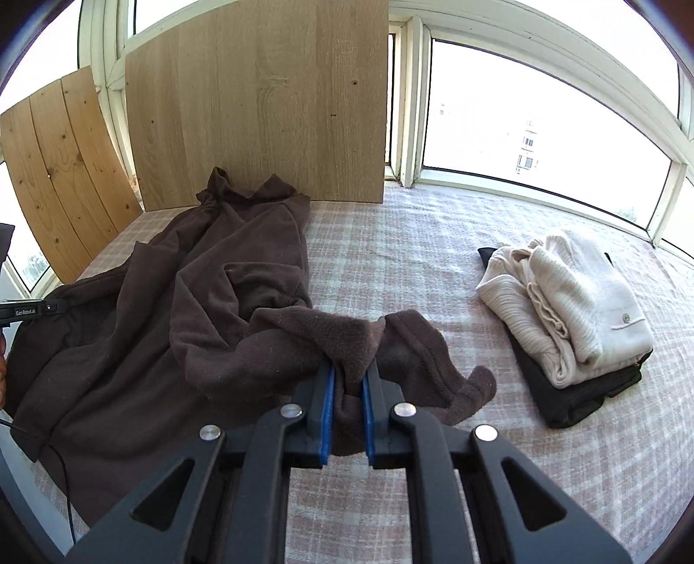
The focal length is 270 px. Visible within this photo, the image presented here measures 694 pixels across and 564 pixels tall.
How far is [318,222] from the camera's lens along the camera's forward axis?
405 mm

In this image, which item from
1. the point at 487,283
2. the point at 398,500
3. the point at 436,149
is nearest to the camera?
the point at 398,500

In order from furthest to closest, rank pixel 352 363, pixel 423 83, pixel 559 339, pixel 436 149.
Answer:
pixel 436 149 → pixel 423 83 → pixel 559 339 → pixel 352 363

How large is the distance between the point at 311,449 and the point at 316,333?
0.050 m

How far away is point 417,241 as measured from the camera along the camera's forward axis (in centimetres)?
36.9

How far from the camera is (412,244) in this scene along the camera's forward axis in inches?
14.30

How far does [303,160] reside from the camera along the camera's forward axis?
405 mm

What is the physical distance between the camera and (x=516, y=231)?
396 millimetres

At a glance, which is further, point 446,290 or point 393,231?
point 393,231

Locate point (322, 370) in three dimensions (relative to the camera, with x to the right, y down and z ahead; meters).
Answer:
(-0.010, 0.031, 0.096)

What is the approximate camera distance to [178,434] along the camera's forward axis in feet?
0.500

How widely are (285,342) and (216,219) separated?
33.5 cm

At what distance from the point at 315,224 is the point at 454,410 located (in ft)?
1.135

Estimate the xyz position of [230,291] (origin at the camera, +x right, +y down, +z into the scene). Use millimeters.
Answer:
(-109, 5, 230)

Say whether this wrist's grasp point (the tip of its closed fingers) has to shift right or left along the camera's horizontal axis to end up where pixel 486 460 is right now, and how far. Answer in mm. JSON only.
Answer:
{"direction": "right", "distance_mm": 33}

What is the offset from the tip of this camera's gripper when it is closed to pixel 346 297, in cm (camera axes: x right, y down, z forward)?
(-0.4, -2.4, 16.5)

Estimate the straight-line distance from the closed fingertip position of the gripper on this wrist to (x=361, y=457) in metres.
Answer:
0.105

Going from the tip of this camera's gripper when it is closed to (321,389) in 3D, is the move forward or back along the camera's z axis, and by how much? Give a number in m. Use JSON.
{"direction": "back", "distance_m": 0.045}

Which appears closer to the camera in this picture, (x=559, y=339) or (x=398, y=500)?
(x=398, y=500)

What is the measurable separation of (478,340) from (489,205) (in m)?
0.335

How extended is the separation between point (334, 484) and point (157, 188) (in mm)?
589

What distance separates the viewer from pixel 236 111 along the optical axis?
347 mm

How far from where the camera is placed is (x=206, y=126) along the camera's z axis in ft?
1.177

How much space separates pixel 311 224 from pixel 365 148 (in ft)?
0.498

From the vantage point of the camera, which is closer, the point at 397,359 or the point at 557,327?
the point at 397,359

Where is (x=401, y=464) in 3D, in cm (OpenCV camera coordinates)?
(1.5, 4.9, 6.1)

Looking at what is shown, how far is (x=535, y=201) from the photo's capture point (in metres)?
0.495
